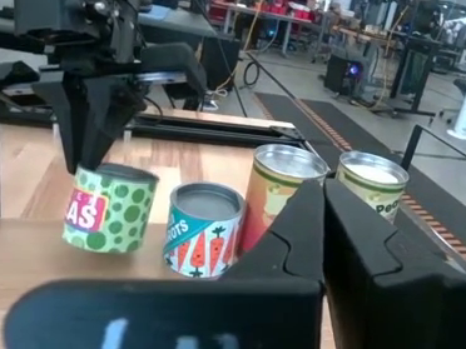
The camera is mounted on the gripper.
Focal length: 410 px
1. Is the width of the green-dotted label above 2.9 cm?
Yes
